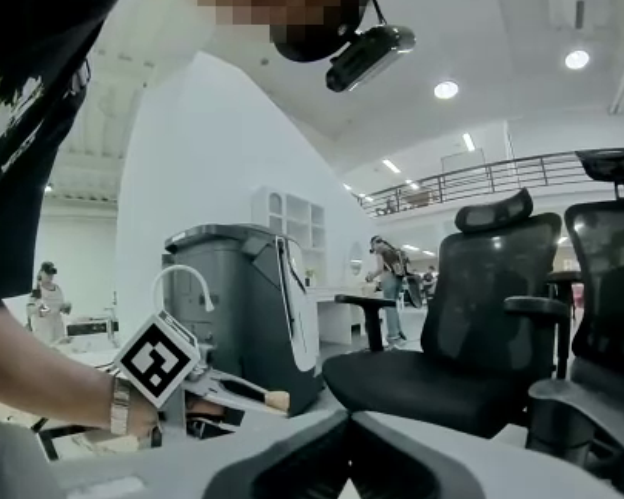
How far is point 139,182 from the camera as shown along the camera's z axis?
1219 millimetres

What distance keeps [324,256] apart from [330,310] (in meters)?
0.791

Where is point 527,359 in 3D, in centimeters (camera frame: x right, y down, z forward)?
(65.0, 30.5, 47.5)

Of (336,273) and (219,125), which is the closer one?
(219,125)

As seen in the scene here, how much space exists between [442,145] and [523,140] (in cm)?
218.7

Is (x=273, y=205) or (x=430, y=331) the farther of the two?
(x=273, y=205)

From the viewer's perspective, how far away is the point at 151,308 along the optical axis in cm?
115.7

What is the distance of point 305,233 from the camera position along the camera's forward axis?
10.046ft

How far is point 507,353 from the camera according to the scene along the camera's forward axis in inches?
21.61

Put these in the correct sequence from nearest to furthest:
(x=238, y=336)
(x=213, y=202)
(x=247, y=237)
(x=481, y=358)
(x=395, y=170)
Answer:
(x=481, y=358) → (x=238, y=336) → (x=247, y=237) → (x=213, y=202) → (x=395, y=170)

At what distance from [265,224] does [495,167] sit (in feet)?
19.045

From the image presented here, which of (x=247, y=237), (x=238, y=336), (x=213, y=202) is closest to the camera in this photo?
(x=238, y=336)

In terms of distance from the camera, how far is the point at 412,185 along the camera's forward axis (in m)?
6.293

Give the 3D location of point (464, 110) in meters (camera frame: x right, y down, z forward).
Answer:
(3.631, -3.698, 4.918)

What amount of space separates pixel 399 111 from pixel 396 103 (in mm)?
248

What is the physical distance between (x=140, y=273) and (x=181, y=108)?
1.109 m

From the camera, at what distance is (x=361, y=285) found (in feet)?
11.583

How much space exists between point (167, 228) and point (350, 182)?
23.964ft

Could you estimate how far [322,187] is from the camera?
3.698 m

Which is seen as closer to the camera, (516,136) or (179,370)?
(179,370)

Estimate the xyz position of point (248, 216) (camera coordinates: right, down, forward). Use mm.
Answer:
(-712, -382, 2681)

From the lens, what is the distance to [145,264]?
1.186m

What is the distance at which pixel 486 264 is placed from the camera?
0.763m
